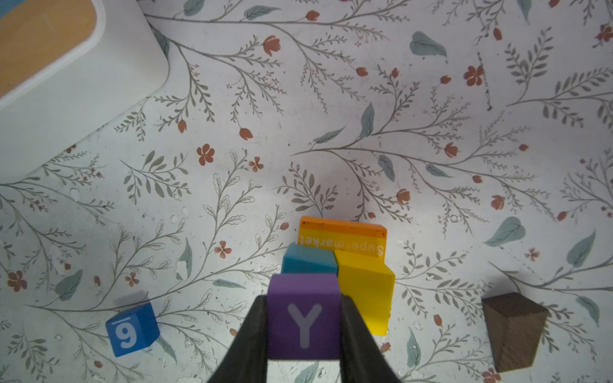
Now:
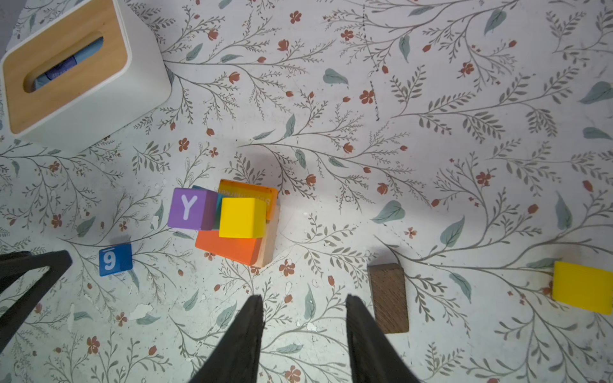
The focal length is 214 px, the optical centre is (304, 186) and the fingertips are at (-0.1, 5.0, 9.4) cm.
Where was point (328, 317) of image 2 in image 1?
[437, 361]
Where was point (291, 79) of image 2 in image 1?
[362, 49]
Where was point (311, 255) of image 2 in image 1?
[411, 293]
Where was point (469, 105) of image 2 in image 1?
[606, 85]
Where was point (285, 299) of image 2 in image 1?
[381, 349]
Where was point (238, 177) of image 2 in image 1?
[299, 198]
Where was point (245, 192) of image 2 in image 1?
[344, 238]
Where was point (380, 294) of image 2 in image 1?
[513, 338]
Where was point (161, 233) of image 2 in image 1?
[194, 284]
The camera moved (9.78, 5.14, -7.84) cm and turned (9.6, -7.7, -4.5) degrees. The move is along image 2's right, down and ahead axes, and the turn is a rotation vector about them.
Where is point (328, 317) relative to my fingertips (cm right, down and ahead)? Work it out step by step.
Match in image 1: (437, 361)
Lens distortion: small
Corrected for the turn = (437, 361) rotated by (-9.6, 7.7, 4.5) degrees = (492, 473)
Disparity in x = 492 - 328 = 164 px
Pixels from centre = 492 - 304 = 188 px
Depth = (focal length * move right - pixels from centre * move ahead) / disparity = (214 * 9.78 - 188 * (-7.84)) / 164 = (2092.92 - (-1473.92)) / 164 = 3566.84 / 164 = 21.7 cm
Right of the camera ~ 2.4 cm
Down from the camera ~ 12.5 cm
From the fingertips = (right, down, depth) - fingertips = (2.4, 12.5, 21.7) - (-0.1, 5.0, 9.4) = (2.5, 7.5, 12.3) cm
Would closing now pinch that exact spot? no
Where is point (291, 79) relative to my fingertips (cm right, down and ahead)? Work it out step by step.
Match in image 1: (362, 49)
Lens distortion: small
Corrected for the turn = (362, 49) rotated by (-9.6, 7.7, 4.5) degrees = (397, 96)
Disparity in x = 397 - 291 = 106 px
Pixels from centre = 397 - 304 = 93 px
Depth = (focal length * move right - pixels from centre * move ahead) / disparity = (214 * 9.78 - 93 * (-7.84)) / 106 = (2092.92 - (-729.12)) / 106 = 2822.04 / 106 = 26.6 cm
Right of the camera ~ -1.6 cm
Down from the camera ~ -12.4 cm
From the fingertips = (right, down, depth) - fingertips = (-1.6, -12.4, 26.6) - (-0.1, 5.0, 9.4) = (-1.5, -17.4, 17.2) cm
Would closing now pinch that exact spot? no
